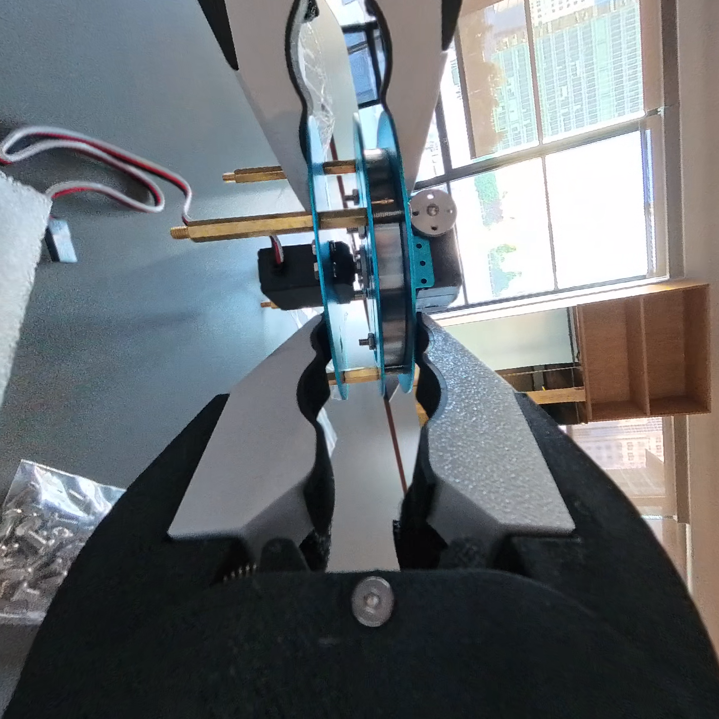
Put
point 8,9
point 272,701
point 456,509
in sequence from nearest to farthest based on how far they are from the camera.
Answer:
1. point 272,701
2. point 456,509
3. point 8,9

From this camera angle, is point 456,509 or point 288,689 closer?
point 288,689

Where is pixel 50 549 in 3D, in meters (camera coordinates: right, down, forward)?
(-0.093, 0.057, 0.117)

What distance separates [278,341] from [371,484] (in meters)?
0.206

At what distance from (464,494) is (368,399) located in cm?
35.2

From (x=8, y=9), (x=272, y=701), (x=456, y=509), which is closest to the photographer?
(x=272, y=701)

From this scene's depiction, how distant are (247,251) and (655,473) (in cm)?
415.9

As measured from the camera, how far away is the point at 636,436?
3.125 meters

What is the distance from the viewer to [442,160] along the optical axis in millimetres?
3139

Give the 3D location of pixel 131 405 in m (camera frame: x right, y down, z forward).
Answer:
(-0.090, 0.018, 0.151)

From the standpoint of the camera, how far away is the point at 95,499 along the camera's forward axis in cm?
13.2

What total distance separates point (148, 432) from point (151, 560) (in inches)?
4.28

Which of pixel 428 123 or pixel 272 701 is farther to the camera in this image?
pixel 428 123

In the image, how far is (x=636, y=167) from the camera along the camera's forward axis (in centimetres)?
271.9

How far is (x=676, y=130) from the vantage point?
94.10 inches

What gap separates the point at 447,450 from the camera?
3.04 inches

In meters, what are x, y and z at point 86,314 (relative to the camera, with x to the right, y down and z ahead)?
(-0.099, -0.017, 0.139)

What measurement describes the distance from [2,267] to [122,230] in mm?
57

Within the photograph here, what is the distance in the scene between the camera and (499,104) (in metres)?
2.882

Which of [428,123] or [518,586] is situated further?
[428,123]

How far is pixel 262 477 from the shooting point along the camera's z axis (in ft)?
0.243

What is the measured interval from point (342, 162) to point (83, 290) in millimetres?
118

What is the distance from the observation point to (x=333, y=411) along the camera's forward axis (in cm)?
32.6
